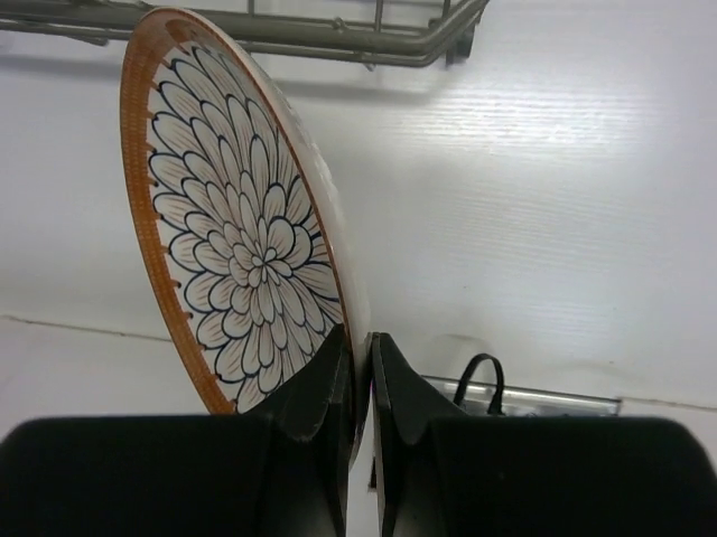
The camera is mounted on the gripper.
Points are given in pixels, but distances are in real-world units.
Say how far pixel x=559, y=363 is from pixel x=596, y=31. 25.4 cm
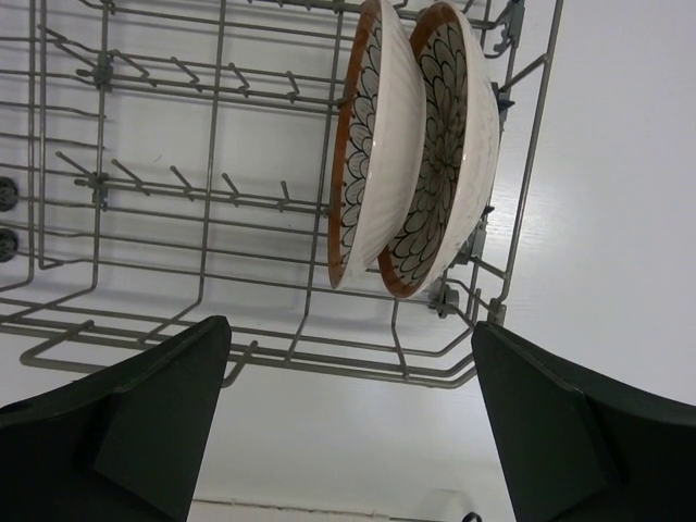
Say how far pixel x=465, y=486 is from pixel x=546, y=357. 45.9 cm
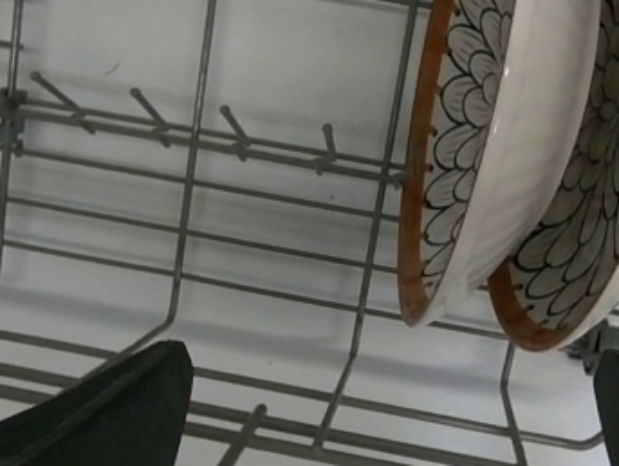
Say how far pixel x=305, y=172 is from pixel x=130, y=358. 29.5 cm
